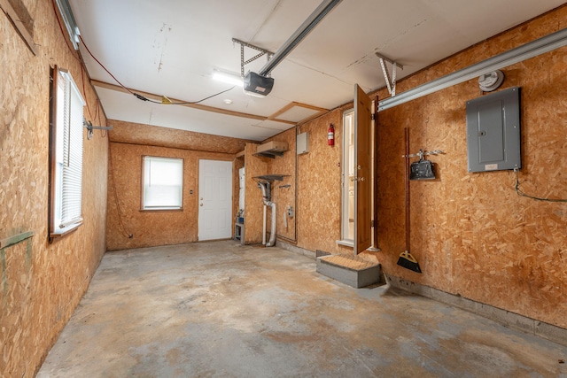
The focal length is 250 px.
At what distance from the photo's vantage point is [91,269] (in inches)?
129

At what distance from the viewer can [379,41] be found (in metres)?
2.33

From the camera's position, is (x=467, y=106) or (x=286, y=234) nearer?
(x=467, y=106)

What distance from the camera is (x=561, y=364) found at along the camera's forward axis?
165 cm

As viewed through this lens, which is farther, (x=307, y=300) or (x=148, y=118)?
(x=148, y=118)

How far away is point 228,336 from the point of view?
1.99 metres

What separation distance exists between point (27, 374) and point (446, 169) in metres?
3.63

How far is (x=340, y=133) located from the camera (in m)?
4.01

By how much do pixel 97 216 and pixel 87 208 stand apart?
99 cm

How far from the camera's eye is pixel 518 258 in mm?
2100

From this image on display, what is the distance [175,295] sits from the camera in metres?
2.81

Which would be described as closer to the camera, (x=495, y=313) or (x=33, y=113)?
(x=33, y=113)

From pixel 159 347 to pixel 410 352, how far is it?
1849mm

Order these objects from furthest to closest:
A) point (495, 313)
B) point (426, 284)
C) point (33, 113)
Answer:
point (426, 284) > point (495, 313) > point (33, 113)

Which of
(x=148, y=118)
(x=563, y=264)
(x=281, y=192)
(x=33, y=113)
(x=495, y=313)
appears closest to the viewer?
(x=33, y=113)

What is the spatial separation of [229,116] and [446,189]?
3549 mm

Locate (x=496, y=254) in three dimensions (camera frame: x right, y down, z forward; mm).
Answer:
(1931, 594, 2232)

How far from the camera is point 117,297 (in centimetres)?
274

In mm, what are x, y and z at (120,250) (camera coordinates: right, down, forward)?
(-3478, 1308, 5270)

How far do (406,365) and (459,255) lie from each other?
1.36 metres

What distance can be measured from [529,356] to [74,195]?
3903 millimetres

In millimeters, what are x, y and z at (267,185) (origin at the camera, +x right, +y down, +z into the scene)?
(-391, -85, 5875)

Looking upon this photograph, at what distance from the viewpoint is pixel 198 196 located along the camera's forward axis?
6.24m
